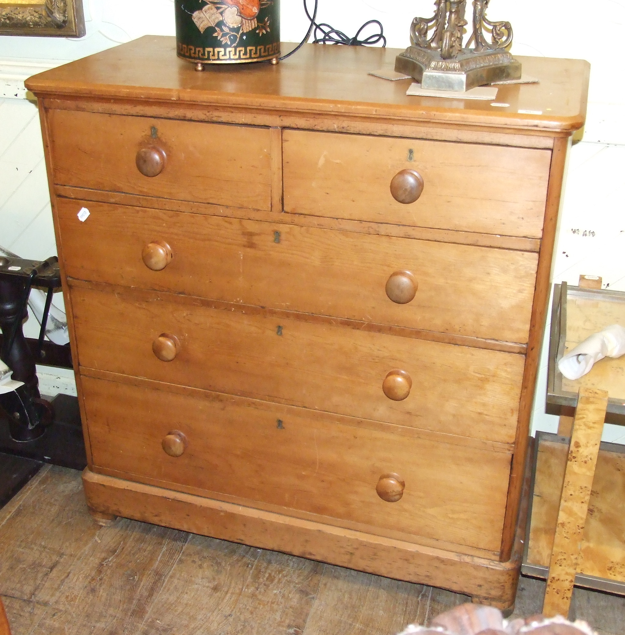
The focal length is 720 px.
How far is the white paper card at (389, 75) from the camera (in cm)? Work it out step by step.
Endpoints: (368, 73), (410, 78)
True size ≈ 8.4 cm
Apparent size = sqrt((410 - 368)^2 + (78 - 73)^2) = 42 px
Distance from the camera = focal length * true size / apparent size = 720 * 8.4 / 42 = 144.0 cm
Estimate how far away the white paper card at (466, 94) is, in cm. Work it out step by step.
Endpoints: (408, 89), (496, 93)
True size ≈ 15.6 cm
Apparent size = sqrt((496 - 408)^2 + (93 - 89)^2) = 88 px
Distance from the camera = focal length * true size / apparent size = 720 * 15.6 / 88 = 127.6 cm
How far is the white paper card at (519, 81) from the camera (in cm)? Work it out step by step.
Endpoints: (491, 83), (539, 80)
True size ≈ 9.2 cm
Apparent size = sqrt((539 - 491)^2 + (83 - 80)^2) = 48 px
Distance from the camera = focal length * true size / apparent size = 720 * 9.2 / 48 = 138.0 cm
